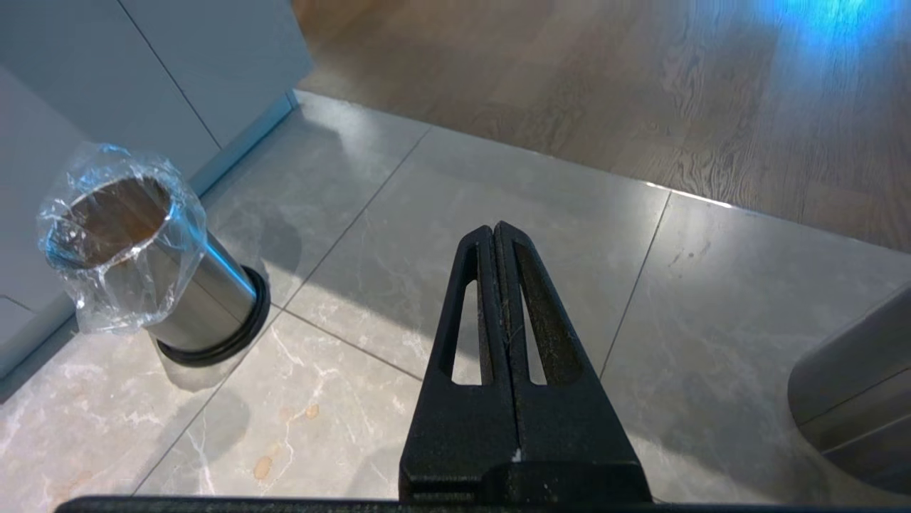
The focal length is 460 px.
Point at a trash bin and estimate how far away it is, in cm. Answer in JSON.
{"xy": [150, 273], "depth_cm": 64.9}
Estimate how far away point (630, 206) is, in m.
0.933
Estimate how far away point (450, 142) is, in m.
1.102
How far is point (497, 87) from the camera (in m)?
1.203
